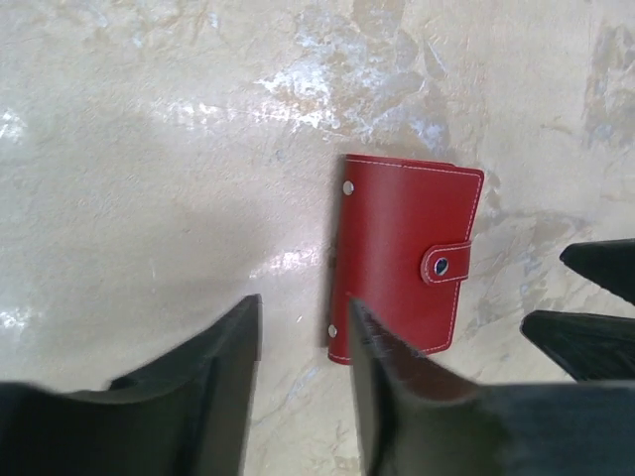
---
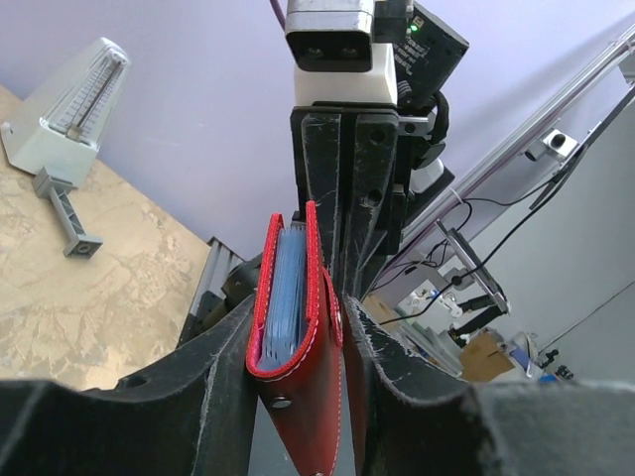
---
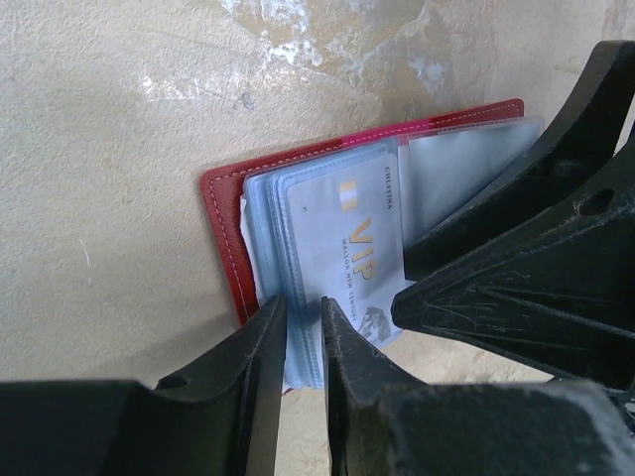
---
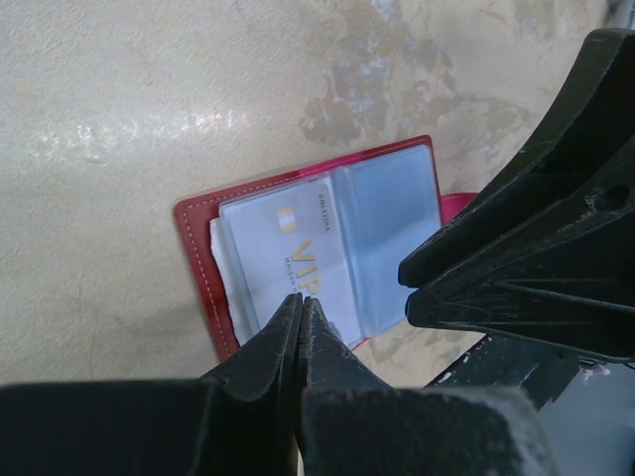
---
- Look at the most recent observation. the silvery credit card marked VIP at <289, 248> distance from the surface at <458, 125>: 15.6 cm
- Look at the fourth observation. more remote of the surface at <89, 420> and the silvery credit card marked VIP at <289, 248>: the silvery credit card marked VIP at <289, 248>
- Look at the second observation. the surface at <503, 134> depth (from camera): 76.6 cm
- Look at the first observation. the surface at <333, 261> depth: 19.9 cm
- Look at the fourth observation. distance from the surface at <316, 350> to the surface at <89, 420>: 6.5 cm
